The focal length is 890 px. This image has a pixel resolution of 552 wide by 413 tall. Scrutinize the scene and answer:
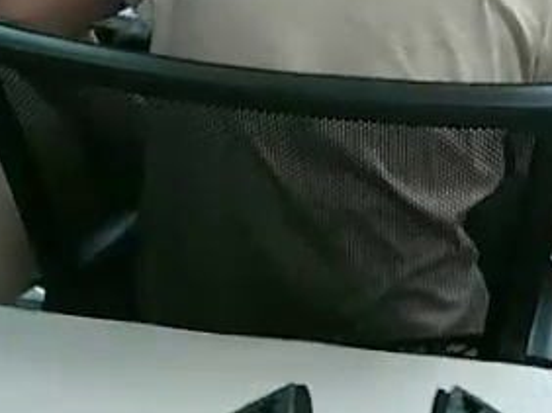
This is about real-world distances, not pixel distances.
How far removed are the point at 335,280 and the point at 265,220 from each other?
71 mm

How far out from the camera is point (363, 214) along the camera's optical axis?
642mm

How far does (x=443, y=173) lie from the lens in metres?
0.623

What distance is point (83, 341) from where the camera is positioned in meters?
0.574

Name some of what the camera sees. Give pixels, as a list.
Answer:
- black mesh chair (284, 196)

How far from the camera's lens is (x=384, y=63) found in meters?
0.664

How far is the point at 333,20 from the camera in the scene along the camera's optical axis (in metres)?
0.664

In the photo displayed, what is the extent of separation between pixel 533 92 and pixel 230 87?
0.197 meters

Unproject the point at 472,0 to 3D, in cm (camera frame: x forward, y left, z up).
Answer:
(65.0, -14.3, 14.9)

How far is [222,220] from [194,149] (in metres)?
0.059

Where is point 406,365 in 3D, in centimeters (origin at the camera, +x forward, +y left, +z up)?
(54.1, -8.0, -9.8)

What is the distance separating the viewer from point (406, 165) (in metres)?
0.620

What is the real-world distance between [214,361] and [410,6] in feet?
0.974

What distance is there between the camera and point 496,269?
2.207 ft

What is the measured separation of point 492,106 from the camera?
0.562 m
